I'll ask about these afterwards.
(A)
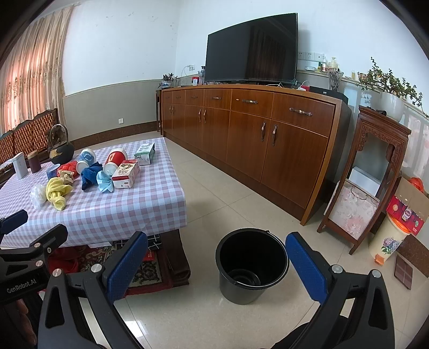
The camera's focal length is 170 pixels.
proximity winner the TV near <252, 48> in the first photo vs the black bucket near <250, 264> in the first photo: The black bucket
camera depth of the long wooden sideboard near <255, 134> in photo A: 104 cm
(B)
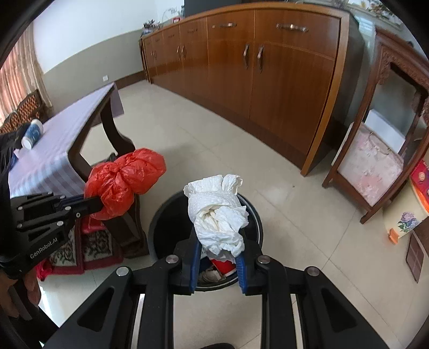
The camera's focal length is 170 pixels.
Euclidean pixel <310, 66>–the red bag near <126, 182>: 66 cm
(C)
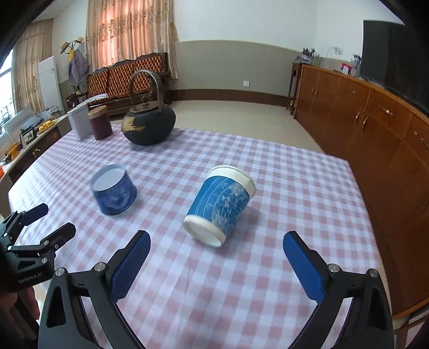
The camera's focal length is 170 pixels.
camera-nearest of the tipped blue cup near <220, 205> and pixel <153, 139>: The tipped blue cup near <220, 205>
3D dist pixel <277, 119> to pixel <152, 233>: 195 cm
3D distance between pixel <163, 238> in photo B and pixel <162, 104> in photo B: 134 cm
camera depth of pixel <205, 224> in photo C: 16 cm
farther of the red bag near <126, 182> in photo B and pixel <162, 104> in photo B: Pixel <162, 104> in photo B
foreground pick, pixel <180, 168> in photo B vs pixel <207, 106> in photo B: Pixel <180, 168> in photo B
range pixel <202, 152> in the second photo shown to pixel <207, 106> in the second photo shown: 50 cm
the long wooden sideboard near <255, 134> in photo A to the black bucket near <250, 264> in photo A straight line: 80 cm
